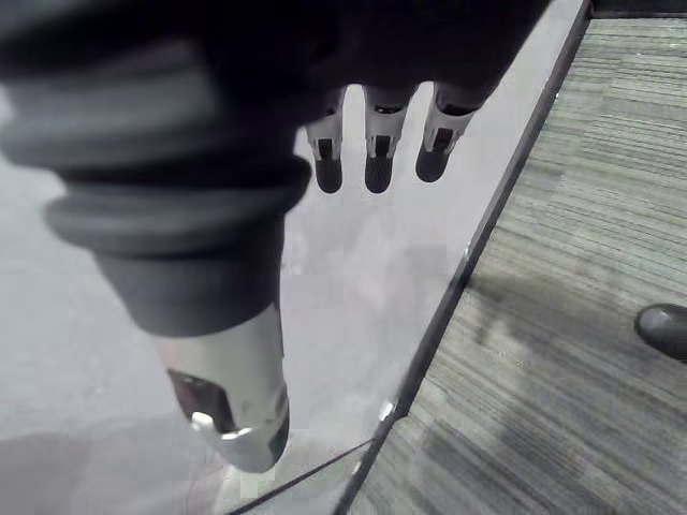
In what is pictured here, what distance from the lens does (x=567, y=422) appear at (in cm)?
51.8

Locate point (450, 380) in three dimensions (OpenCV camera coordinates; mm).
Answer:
(227, 223, 637)

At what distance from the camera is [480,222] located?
59.0cm

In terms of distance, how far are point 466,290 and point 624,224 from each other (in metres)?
0.264

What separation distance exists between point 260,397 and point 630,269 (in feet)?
2.099

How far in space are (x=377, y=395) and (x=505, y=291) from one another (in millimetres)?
306

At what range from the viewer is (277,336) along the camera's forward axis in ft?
0.242

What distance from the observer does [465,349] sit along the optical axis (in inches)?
24.79

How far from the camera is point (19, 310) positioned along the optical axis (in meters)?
0.178

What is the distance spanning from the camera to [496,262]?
0.619 m

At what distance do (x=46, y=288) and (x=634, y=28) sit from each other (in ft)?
2.815

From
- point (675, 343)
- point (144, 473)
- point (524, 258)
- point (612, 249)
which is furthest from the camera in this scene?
point (524, 258)

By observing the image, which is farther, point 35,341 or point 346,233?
point 346,233

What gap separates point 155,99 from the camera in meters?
0.037

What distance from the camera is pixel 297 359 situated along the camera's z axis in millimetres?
379

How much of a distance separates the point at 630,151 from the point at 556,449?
49.8 centimetres

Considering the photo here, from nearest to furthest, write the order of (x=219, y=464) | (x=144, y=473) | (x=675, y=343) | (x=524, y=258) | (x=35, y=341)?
(x=35, y=341) < (x=144, y=473) < (x=219, y=464) < (x=675, y=343) < (x=524, y=258)

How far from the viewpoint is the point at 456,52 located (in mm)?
63

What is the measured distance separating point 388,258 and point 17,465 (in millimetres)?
385

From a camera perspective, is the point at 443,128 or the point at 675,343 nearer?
the point at 443,128

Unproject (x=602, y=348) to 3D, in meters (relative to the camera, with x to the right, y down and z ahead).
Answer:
(0.421, 0.128, 0.506)

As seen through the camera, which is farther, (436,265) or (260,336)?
(436,265)

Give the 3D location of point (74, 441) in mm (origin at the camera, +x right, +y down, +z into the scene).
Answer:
(-190, 127, 231)
